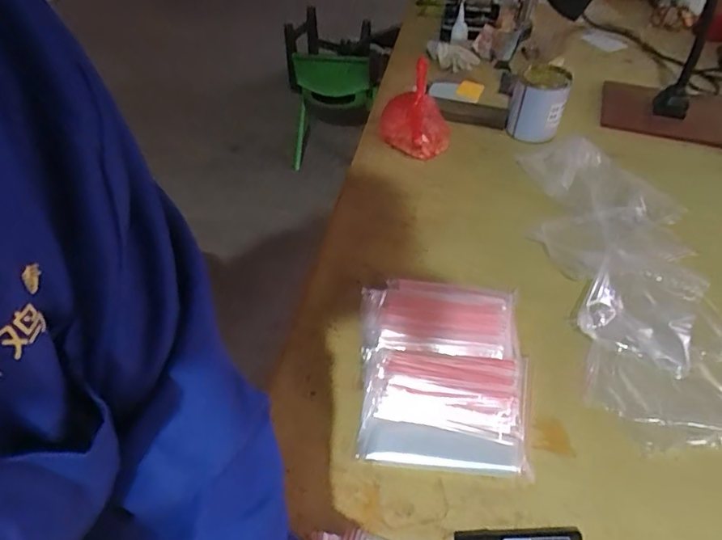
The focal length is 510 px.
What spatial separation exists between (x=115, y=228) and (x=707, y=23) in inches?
51.96

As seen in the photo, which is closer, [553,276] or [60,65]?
[60,65]

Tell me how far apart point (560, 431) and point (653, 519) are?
12.7 centimetres

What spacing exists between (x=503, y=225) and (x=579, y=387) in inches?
11.96

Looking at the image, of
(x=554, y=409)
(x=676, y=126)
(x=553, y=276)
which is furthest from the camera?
(x=676, y=126)

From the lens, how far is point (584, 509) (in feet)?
1.85

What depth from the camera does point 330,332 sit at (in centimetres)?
73.1

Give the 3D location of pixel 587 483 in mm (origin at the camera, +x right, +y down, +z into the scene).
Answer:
(262, 247, 586)

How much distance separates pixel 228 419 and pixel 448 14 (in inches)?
49.79

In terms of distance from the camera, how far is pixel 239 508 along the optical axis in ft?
1.12

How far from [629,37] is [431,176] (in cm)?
73.9

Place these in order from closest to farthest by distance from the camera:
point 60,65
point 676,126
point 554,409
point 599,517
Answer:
point 60,65
point 599,517
point 554,409
point 676,126

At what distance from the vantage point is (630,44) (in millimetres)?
1229

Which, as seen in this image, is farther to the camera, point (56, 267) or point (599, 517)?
point (599, 517)

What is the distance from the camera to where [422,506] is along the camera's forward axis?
1.872 ft

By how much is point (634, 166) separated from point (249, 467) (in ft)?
3.08

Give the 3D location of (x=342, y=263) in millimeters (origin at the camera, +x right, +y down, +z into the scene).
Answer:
(-29, -10, 818)

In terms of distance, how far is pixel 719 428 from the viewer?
604 mm

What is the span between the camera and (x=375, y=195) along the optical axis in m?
0.93

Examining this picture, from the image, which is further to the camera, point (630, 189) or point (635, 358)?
point (630, 189)

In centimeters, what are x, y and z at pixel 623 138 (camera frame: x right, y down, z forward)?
(53.6, -26.8, 103.0)

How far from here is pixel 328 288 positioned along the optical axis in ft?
2.56

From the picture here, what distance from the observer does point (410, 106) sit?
0.98 metres
